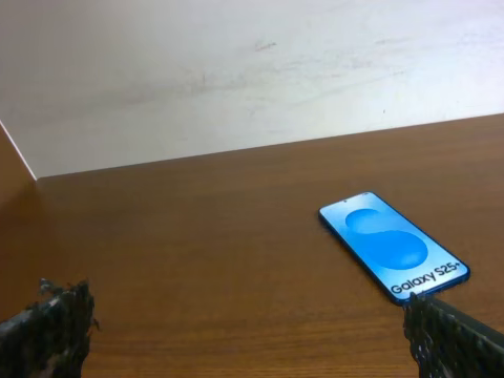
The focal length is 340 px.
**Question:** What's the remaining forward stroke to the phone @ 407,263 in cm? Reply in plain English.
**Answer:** Roughly 18.2cm.

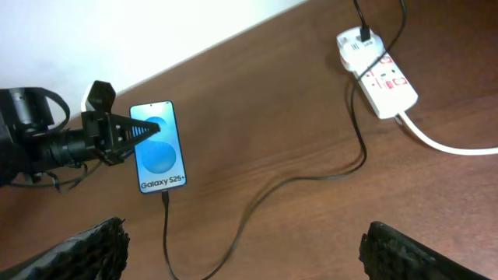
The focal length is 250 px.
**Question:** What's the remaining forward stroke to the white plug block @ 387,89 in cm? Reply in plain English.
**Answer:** Roughly 35.0cm.

